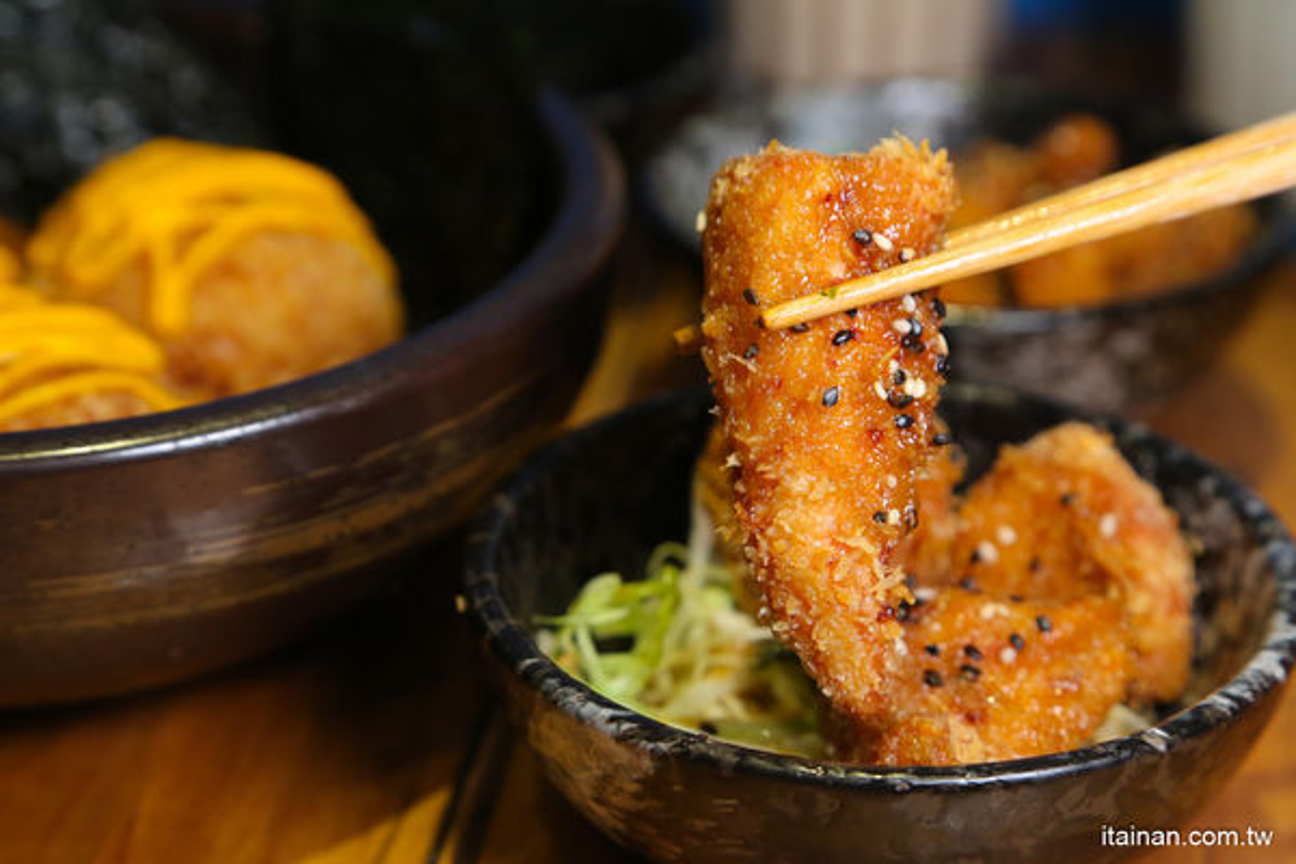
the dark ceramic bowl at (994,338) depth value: 37cm.
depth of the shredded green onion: 31cm.
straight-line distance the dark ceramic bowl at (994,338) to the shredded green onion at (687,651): 10cm.
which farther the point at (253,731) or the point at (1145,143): The point at (1145,143).
